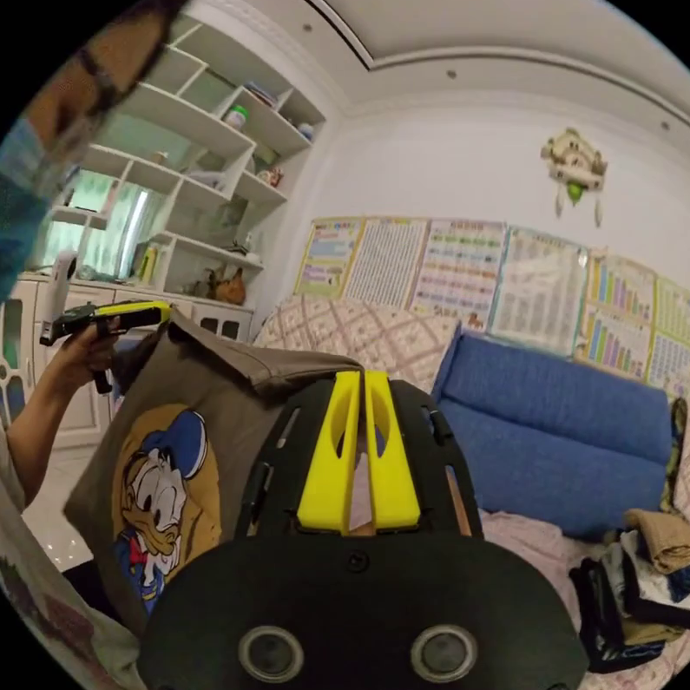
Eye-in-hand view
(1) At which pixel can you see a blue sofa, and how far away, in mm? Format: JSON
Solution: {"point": [555, 447], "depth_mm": 518}
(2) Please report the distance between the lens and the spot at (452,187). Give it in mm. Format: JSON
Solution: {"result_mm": 1176}
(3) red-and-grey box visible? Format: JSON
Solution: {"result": false}
